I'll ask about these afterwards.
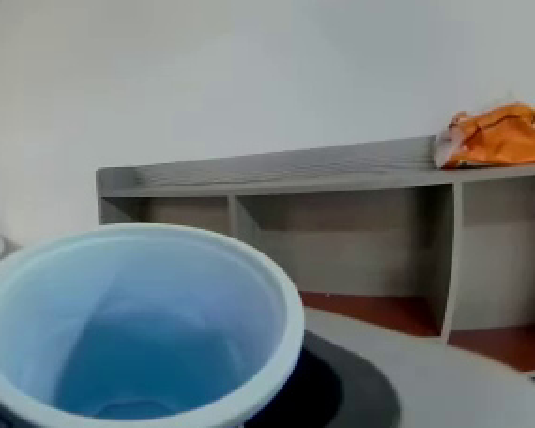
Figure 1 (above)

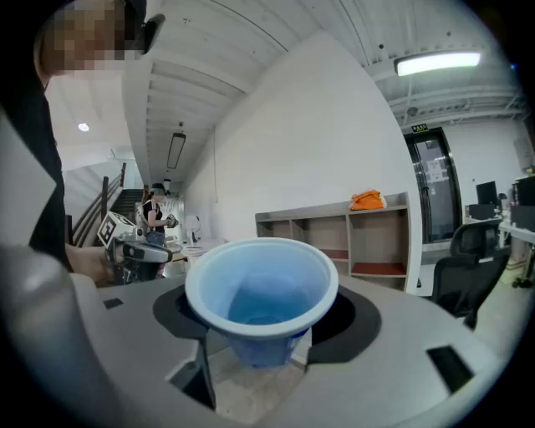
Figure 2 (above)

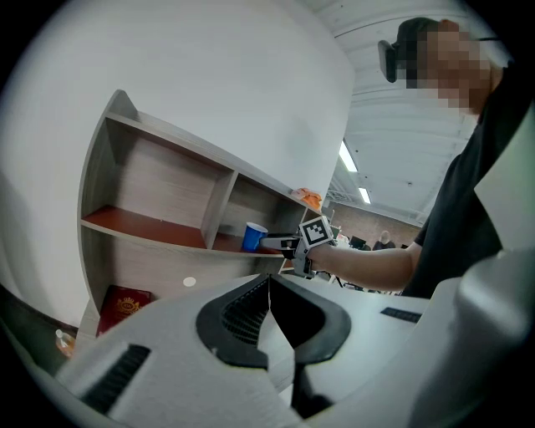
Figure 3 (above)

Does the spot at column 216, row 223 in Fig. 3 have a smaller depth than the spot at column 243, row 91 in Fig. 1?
Yes.
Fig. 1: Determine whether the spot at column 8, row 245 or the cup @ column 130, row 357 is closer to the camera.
The cup @ column 130, row 357.
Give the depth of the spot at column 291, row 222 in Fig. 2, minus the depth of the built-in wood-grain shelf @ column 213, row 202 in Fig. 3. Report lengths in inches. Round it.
15 in.
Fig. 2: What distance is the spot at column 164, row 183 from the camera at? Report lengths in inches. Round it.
About 122 in.
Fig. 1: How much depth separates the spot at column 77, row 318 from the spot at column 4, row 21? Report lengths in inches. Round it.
About 26 in.
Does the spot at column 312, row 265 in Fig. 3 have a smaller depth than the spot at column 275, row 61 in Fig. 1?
Yes.
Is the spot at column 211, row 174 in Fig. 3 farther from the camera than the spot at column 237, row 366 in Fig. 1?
Yes.
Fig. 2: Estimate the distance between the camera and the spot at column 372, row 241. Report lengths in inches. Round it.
About 20 in.
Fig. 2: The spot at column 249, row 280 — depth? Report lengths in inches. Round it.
About 4 in.
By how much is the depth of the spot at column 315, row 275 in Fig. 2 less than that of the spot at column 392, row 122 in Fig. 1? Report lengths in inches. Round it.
16 in.
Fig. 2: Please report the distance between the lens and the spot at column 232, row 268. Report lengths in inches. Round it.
About 4 in.
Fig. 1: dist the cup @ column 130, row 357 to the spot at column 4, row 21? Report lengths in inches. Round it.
About 64 in.
